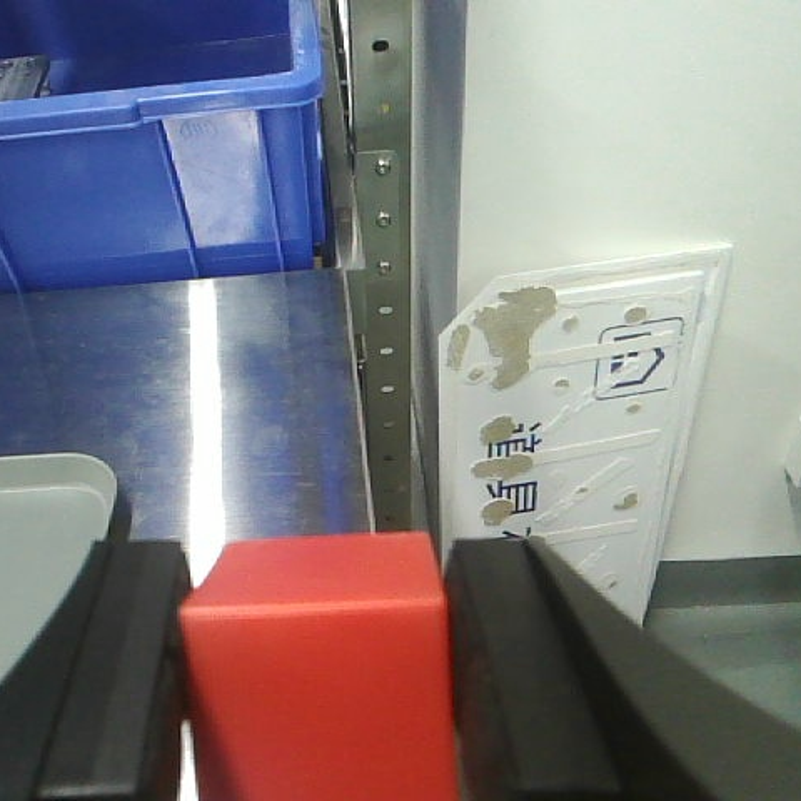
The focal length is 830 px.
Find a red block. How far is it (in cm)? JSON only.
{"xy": [317, 685], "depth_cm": 10.0}
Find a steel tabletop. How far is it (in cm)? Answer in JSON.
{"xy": [236, 366], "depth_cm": 50.6}
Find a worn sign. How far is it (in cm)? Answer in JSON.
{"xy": [584, 433], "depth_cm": 95.7}
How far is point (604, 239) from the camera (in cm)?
83.2
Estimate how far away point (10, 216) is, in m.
0.567
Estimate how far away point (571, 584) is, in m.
0.096
